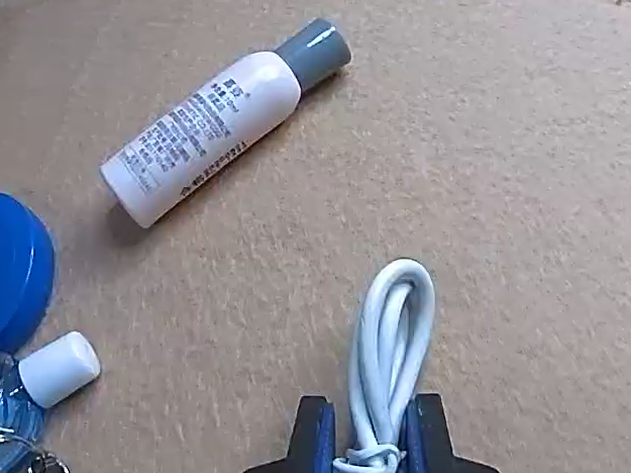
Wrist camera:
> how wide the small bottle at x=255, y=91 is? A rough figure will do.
About 0.02 m.
